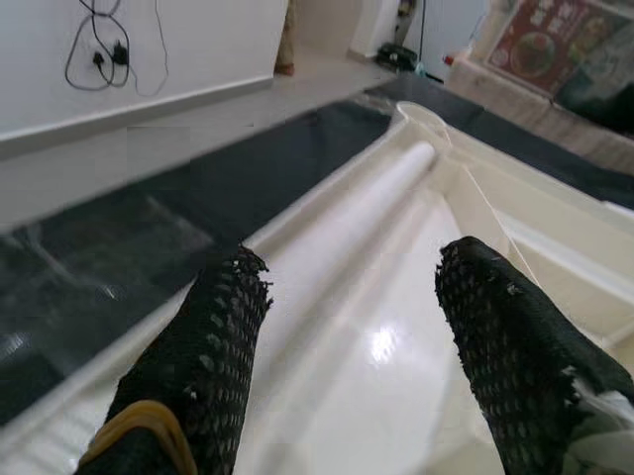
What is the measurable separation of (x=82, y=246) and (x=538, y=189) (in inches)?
14.94

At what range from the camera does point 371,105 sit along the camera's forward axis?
0.512m

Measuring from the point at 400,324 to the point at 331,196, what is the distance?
0.091 m

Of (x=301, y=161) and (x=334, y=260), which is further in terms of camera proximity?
(x=301, y=161)

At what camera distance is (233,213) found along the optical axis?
27.6 centimetres

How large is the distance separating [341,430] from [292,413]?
0.075 ft

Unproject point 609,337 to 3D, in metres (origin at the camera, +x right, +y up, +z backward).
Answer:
(0.193, -0.071, -0.260)

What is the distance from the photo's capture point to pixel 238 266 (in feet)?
0.293

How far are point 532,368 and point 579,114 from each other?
0.990 meters

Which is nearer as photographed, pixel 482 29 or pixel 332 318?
pixel 332 318

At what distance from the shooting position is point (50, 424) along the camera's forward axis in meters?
0.115

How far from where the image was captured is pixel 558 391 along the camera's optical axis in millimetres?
58

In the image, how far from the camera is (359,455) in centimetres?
16.5

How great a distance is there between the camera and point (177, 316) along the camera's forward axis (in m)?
0.072

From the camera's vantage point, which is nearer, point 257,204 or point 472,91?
point 257,204

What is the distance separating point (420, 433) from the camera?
0.182 m

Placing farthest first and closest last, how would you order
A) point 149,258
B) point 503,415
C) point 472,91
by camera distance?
point 472,91
point 149,258
point 503,415

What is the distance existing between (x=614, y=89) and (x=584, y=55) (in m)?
0.094

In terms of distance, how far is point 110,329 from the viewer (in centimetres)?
18.6

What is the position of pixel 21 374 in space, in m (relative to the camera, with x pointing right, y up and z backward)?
(-0.120, -0.059, -0.161)

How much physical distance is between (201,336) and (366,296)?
181 mm

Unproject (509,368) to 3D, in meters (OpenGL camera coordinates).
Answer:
(0.033, -0.024, -0.068)

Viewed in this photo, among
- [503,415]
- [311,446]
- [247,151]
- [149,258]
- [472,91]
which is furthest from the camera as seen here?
[472,91]
